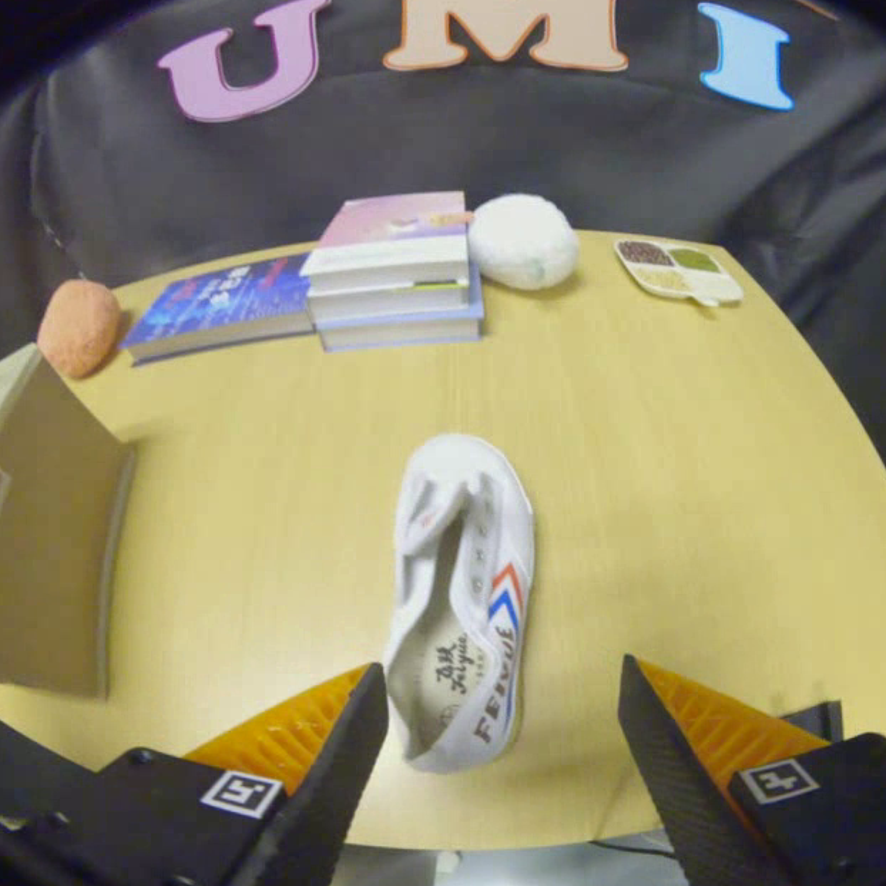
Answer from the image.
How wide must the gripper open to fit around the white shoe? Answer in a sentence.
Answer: My estimate is 7.5 cm.
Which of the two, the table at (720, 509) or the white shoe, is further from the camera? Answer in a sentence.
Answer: The table is more distant.
